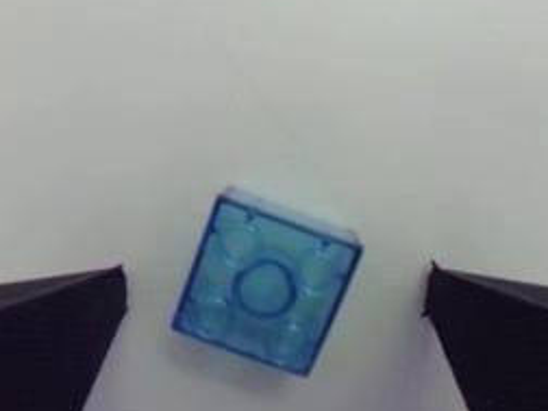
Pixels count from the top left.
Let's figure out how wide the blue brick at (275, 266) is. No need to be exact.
3 centimetres

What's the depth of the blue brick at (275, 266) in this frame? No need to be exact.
10 centimetres

